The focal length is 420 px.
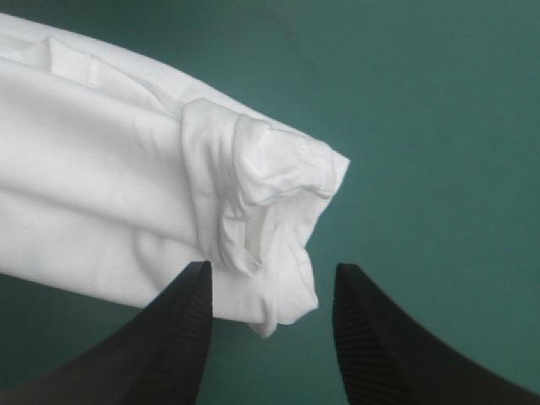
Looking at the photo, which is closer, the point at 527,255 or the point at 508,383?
the point at 508,383

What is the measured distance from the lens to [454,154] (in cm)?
29.5

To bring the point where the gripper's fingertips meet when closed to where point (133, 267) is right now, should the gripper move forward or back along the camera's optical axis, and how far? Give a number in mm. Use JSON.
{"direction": "forward", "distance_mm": 133}

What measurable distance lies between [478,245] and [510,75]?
126 mm

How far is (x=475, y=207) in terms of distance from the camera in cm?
29.5

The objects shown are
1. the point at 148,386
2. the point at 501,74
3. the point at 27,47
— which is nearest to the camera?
the point at 148,386

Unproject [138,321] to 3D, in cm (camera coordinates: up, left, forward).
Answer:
(-2.8, 2.6, 8.5)

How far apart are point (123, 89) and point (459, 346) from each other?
10.88 inches

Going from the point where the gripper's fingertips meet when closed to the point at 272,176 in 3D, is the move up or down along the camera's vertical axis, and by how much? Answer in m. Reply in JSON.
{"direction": "up", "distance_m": 0.035}

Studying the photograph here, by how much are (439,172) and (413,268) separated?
69 mm

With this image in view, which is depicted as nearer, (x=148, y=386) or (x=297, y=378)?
(x=148, y=386)

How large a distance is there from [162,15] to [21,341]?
0.21m

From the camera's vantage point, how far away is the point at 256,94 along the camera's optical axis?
0.903ft

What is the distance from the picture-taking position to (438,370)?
0.228 ft

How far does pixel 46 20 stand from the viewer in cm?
25.8

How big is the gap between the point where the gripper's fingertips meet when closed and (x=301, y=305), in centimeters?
13.7

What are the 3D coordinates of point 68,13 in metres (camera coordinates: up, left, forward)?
(0.105, 0.124, 0.260)

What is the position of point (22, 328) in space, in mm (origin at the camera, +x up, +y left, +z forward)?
(-85, 144, 245)

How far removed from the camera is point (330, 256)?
27.7 centimetres

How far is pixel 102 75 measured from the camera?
252 mm

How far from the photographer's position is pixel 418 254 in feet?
0.94

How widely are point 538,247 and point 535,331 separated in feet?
0.19

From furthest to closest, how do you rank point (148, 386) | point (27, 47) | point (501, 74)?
point (501, 74)
point (27, 47)
point (148, 386)

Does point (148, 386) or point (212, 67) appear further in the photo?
point (212, 67)

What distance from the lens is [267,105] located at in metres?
0.28

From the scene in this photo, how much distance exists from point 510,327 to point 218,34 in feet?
0.93

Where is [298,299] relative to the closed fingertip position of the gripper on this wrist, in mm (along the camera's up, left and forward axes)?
(-38, -16, 128)
